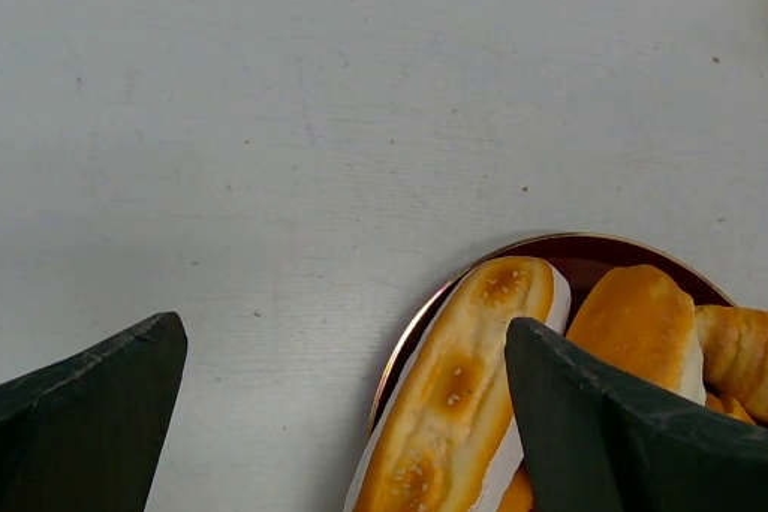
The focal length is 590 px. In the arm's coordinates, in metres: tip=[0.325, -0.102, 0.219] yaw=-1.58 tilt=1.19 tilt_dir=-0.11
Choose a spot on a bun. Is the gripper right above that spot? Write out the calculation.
Bun: pixel (442, 455)
Going straight down, the gripper lands at: (270, 390)
Offset right in the picture: about 0.076 m
Offset up in the picture: about -0.034 m
Picture right, in the arm's axes = (cos(yaw), sin(yaw)) = (cos(-1.58), sin(-1.58)) = (-0.009, -1.000)
Picture up, in the arm's axes = (-sin(yaw), cos(yaw)) = (1.000, -0.009)
Move = offset right * picture right + offset up * picture up = 0.076 * (-0.009, -1.000) + (-0.034) * (1.000, -0.009) = (-0.035, -0.076) m
Goal = tip + move = (0.325, -0.102) + (-0.035, -0.076) = (0.290, -0.178) m
Length of the move = sqrt((-0.035)^2 + (-0.076)^2) = 0.084 m
Lined up (within 0.02 m)? 0.084 >= 0.02, so no
